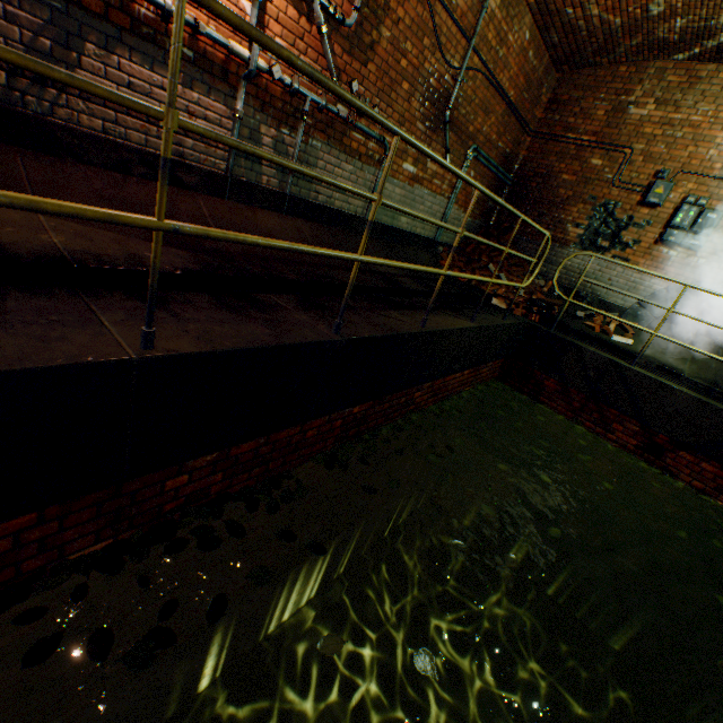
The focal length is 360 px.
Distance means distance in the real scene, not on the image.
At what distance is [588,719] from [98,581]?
23.6ft

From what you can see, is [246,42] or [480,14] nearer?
[246,42]

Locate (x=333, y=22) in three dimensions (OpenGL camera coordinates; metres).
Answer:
(-0.29, 3.51, -3.74)

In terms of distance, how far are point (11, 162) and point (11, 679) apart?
310 centimetres

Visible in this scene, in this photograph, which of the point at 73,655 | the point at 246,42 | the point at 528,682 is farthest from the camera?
the point at 528,682

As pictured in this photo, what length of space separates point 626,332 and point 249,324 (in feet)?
24.1

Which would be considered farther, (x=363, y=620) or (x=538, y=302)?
(x=538, y=302)

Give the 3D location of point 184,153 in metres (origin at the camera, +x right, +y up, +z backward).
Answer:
(-1.63, 1.93, -3.34)

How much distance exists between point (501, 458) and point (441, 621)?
9.87ft

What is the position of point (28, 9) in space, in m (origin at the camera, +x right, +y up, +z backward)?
(-2.14, 2.26, -2.32)

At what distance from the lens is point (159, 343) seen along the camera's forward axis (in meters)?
1.71

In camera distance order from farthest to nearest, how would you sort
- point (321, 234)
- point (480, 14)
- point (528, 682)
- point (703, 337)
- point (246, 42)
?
point (703, 337) → point (528, 682) → point (480, 14) → point (321, 234) → point (246, 42)

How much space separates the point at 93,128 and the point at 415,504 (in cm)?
711

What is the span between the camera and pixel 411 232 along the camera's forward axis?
256 inches

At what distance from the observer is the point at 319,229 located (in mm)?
4570

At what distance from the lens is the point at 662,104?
654cm

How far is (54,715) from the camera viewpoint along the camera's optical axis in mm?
2383

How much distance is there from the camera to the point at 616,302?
7.29 m

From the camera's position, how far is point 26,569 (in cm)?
172

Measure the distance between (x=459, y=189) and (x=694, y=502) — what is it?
6207 millimetres

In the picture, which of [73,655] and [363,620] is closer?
[73,655]

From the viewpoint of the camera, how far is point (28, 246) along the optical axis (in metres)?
1.92

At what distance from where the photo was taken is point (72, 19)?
2473 millimetres
